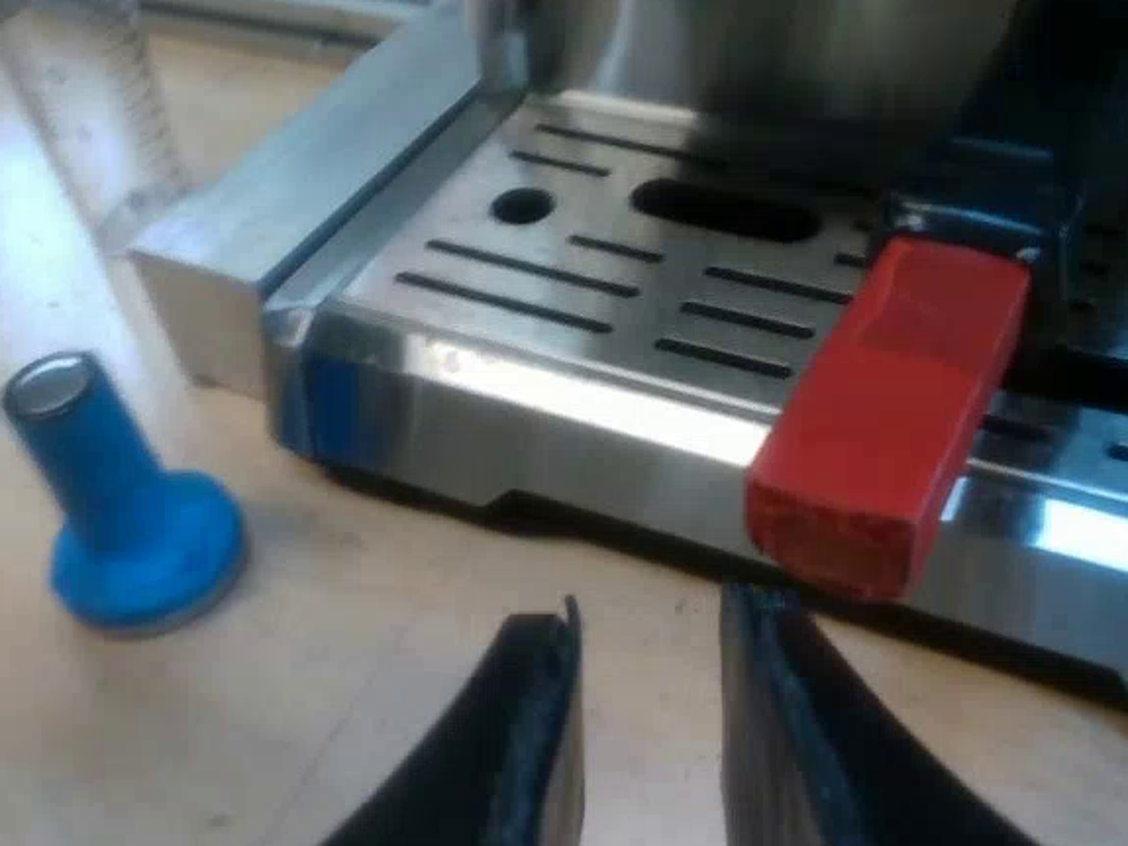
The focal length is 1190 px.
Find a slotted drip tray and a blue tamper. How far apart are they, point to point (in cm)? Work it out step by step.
Slotted drip tray: pixel (589, 250), depth ≈ 33.0 cm
Blue tamper: pixel (128, 515), depth ≈ 30.5 cm
Difference in the image plane ≈ 13.6 cm
Depth difference = 33.0 − 30.5 = 2.5 cm
Straight-line distance = √(difference in the image plane² + depth difference²) = √(13.6² + 2.5²) = 13.8 cm
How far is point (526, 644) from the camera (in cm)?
10.7
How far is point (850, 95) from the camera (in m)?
0.345
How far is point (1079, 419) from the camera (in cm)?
27.1
